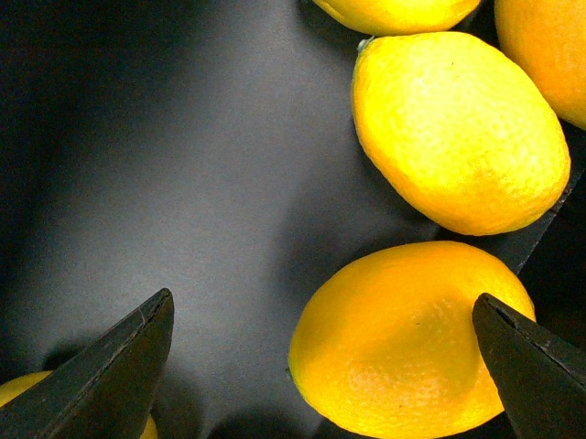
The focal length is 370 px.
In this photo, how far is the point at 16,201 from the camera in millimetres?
172

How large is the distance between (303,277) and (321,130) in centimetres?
6.4

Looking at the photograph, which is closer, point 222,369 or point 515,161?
point 515,161

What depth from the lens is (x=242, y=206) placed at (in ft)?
0.531

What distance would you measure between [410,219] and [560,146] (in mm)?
60

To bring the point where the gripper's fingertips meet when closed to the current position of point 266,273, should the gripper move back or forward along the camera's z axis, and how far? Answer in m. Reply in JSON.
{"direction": "forward", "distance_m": 0.063}

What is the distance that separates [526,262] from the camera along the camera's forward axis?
0.512 ft

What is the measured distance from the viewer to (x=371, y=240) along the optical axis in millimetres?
158

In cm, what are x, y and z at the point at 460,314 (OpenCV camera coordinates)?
(4.8, 2.6, 10.4)

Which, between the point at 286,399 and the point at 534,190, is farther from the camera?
the point at 286,399

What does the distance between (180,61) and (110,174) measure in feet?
0.196

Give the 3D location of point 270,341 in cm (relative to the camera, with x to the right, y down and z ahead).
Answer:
(-1.0, 5.4, 16.7)

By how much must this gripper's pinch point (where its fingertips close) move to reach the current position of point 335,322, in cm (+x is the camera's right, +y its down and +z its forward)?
(0.5, 0.8, 1.3)

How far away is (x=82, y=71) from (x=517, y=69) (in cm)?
17.3

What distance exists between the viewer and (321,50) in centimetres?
15.1

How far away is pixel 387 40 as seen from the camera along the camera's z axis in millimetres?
110

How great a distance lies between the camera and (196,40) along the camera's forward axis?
0.514 feet

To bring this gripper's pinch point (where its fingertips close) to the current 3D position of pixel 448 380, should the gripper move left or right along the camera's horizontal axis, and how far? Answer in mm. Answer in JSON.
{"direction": "right", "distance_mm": 35}

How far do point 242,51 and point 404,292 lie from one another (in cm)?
11.8

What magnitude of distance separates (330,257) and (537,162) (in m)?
0.084

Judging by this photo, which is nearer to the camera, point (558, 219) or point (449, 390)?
point (449, 390)

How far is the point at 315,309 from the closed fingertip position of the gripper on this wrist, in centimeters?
2.6

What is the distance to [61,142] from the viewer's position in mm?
167

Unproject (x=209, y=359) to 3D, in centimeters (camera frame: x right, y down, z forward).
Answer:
(-3.9, 6.4, 17.0)

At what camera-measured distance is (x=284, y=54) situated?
0.502 ft
